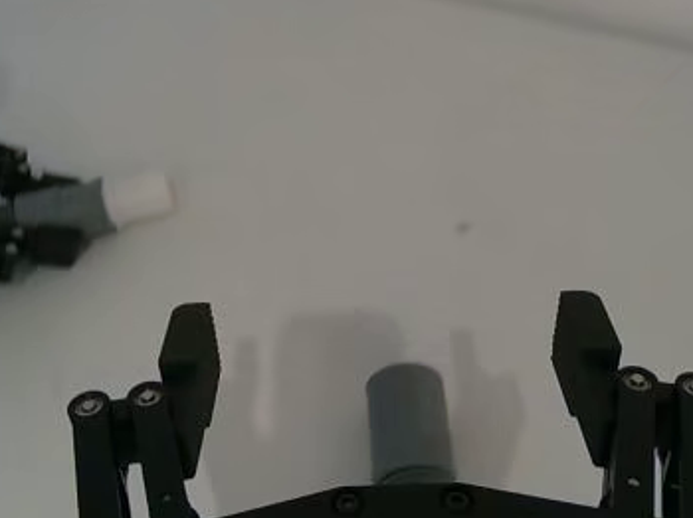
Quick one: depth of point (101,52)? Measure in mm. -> ~510mm
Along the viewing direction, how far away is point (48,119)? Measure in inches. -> ~18.5in
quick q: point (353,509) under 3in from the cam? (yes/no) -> no
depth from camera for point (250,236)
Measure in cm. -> ~39.9cm
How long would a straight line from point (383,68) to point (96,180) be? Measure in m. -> ~0.191m
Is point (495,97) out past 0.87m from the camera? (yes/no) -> no
